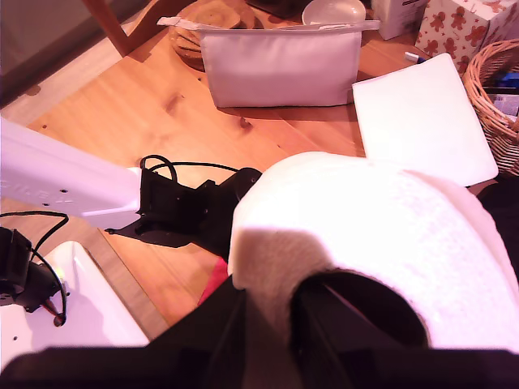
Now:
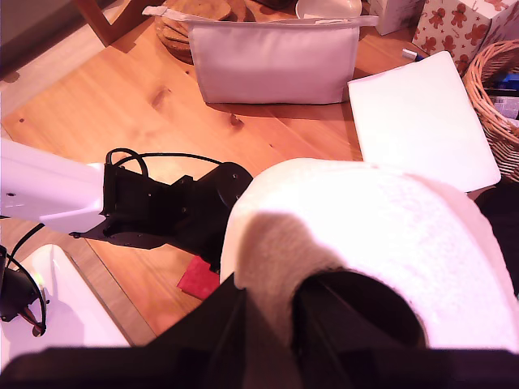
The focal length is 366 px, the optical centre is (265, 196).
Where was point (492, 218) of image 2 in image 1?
[494, 211]
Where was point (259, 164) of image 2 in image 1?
[266, 163]
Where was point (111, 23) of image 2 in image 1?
[128, 34]
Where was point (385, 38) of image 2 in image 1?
[389, 43]
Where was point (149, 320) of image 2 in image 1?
[163, 311]
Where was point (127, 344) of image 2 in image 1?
[142, 333]
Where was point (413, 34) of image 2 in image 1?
[415, 38]
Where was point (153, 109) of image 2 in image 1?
[167, 114]
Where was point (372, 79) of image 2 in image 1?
[375, 80]
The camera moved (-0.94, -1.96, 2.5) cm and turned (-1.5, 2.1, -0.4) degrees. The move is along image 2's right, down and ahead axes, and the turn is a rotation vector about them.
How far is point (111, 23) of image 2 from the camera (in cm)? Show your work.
In image 1: (128, 34)
Lens distortion: small
Corrected for the turn = (128, 34) rotated by (1.5, -2.1, 0.4) degrees = (112, 19)
Parallax in y = 19 − 23 = -4 px, too small to triangulate
Depth by eye ≈ 77.3 cm
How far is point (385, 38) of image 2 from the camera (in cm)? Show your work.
In image 1: (389, 43)
Lens distortion: small
Corrected for the turn = (389, 43) rotated by (1.5, -2.1, 0.4) degrees = (377, 34)
Parallax in x = 377 − 385 = -8 px, too small to triangulate
Depth by eye ≈ 69.5 cm
